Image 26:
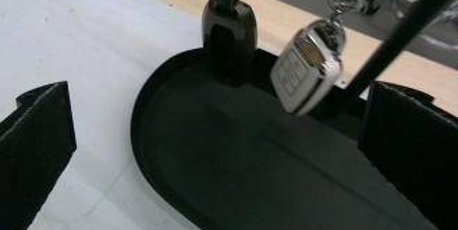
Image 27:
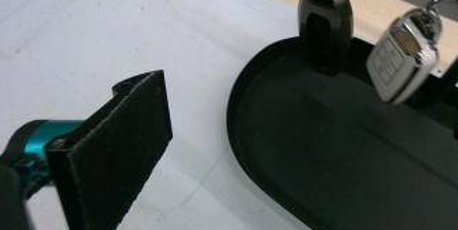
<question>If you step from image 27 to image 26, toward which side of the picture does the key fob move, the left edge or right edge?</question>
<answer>Left edge</answer>
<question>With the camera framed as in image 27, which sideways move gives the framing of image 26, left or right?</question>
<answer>Right</answer>
